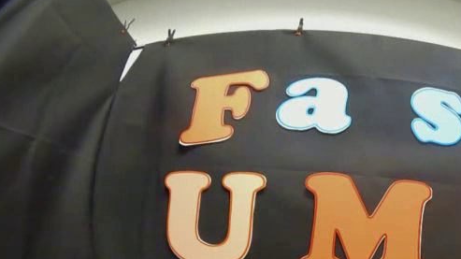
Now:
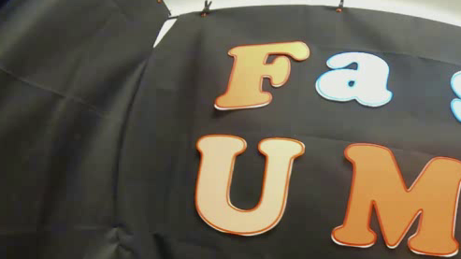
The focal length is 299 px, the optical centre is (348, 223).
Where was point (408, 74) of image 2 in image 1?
[367, 96]
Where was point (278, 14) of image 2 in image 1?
[238, 41]
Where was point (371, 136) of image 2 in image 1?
[332, 164]
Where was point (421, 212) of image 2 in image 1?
[385, 237]
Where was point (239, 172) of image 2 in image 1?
[206, 208]
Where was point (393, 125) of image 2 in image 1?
[353, 151]
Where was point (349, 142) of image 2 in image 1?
[310, 172]
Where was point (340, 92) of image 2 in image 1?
[300, 120]
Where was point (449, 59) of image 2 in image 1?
[409, 77]
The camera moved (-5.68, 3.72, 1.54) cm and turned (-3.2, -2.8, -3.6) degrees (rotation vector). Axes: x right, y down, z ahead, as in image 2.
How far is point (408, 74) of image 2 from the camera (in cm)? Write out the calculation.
Same point in image 1: (367, 96)
Lens distortion: too large to triangulate
Depth: about 78.3 cm
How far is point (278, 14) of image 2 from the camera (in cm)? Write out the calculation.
Same point in image 1: (238, 41)
Lens distortion: too large to triangulate
Depth: about 77.3 cm
